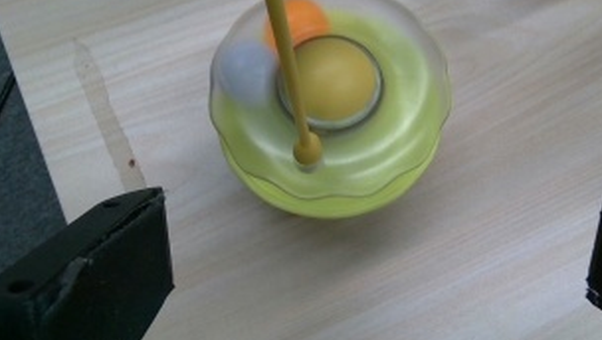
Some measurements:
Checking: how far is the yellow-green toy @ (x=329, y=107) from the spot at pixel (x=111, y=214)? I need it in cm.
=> Roughly 8.4 centimeters in a straight line.
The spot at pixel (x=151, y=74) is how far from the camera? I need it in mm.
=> Around 210 millimeters.
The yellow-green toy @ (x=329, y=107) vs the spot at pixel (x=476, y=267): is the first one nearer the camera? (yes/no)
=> Yes.
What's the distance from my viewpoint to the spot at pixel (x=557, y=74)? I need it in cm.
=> It's roughly 21.0 centimeters from the lens.
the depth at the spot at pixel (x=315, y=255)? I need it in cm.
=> Approximately 19.2 centimeters.
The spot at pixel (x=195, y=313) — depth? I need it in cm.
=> Depth: 18.8 centimeters.
